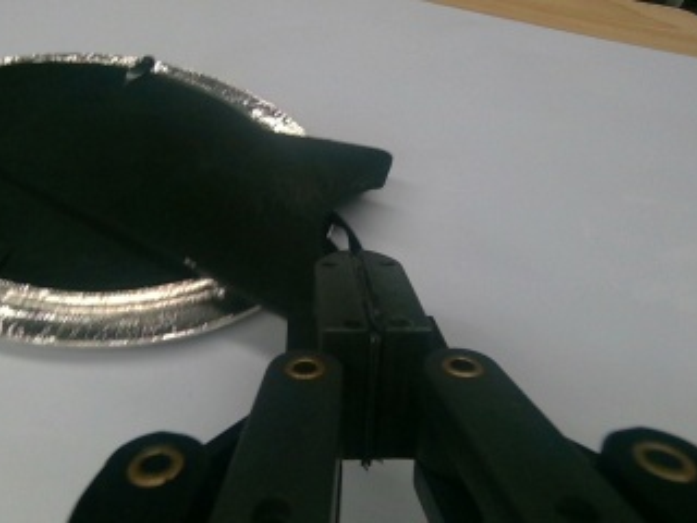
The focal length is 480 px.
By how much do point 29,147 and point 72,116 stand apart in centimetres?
1.9

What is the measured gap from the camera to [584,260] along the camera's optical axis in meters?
0.17

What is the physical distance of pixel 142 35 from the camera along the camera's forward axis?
0.723 ft

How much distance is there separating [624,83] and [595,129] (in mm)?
44

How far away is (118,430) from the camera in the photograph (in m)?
0.12

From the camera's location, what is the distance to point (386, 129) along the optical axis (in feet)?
0.65

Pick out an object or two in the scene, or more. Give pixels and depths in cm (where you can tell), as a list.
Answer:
- silver ring [16,306]
- black cloth [181,184]: 14.9 cm

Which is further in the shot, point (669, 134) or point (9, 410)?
point (669, 134)

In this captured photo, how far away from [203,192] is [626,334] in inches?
5.46

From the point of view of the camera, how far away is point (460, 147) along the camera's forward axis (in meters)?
0.20

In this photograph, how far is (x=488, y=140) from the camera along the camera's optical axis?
0.656 feet

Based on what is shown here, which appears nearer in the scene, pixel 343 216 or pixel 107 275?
pixel 107 275

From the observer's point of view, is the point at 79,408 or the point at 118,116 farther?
the point at 118,116

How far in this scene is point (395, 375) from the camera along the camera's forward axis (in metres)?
0.07

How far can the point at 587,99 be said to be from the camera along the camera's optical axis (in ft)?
0.74

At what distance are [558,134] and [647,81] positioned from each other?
7.0 centimetres

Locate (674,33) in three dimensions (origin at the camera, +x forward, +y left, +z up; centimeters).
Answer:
(29.1, -19.0, 13.4)

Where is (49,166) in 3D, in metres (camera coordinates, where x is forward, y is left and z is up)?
(0.145, 0.096, 0.031)
